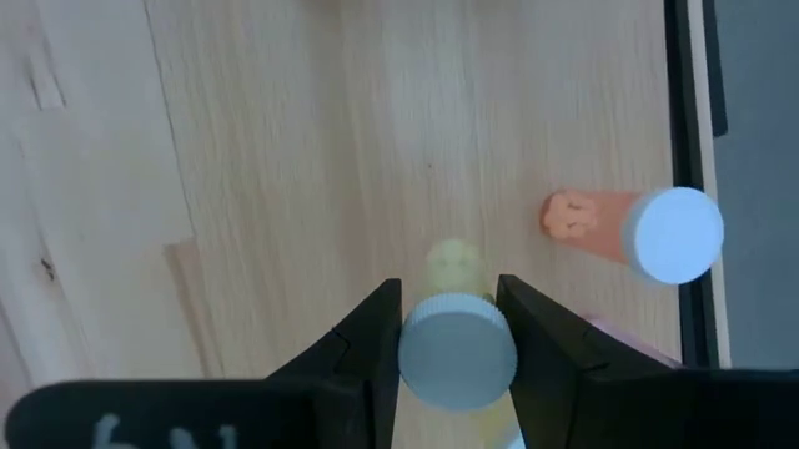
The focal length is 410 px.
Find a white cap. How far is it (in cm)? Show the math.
Position in the image: (456, 341)
Edges: (398, 351), (516, 351)
Size in the image = 516 - 398 = 118 px
True size ≈ 2.4 cm
Depth = focal length · true size / size in the image = 410 · 2.4 / 118 = 8.3 cm
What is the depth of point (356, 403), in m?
0.061
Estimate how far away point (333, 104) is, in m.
0.152
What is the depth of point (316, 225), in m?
0.157
